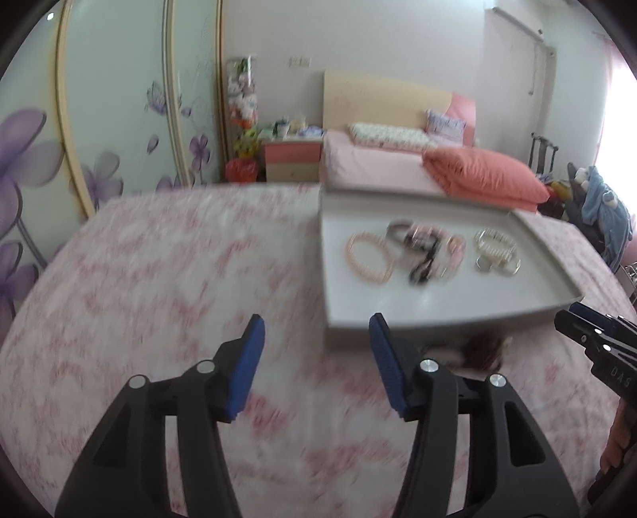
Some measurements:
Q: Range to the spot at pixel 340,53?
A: 1501 mm
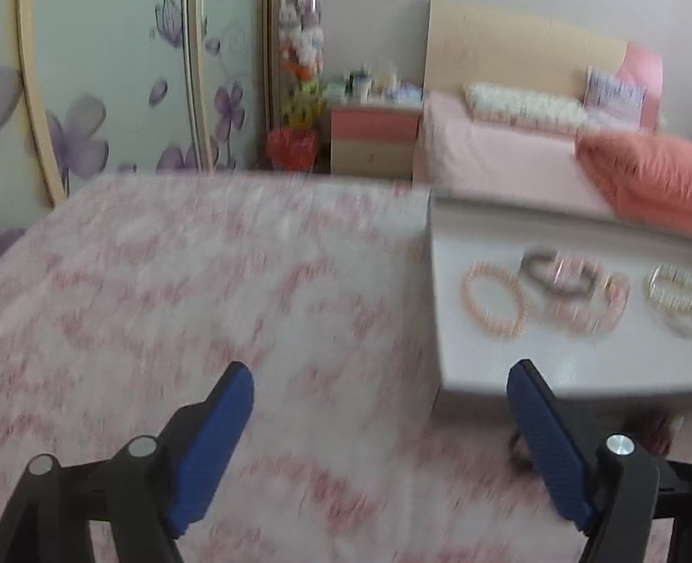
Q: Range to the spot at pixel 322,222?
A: 357 mm
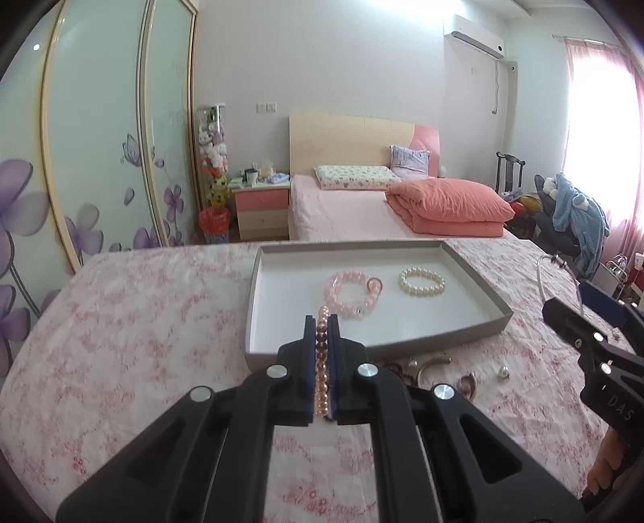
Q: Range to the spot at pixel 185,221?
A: 1803 mm
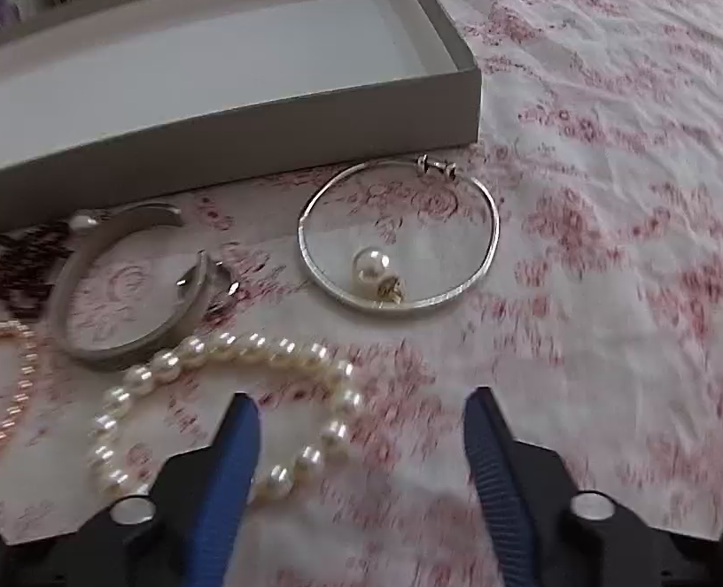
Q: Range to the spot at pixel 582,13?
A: 289 mm
